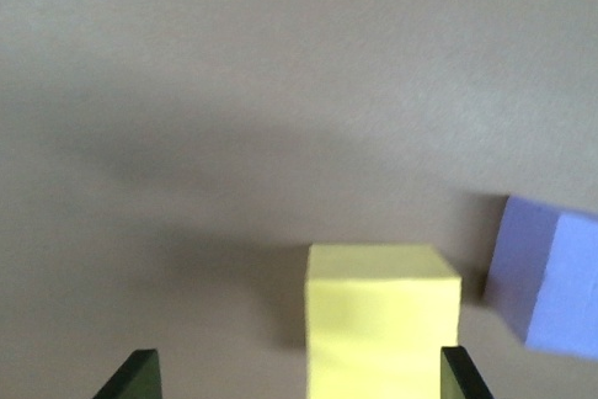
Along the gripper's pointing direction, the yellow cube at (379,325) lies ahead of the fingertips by 3.4 centimetres.
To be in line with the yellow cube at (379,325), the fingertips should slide 3.1 centimetres to the right.
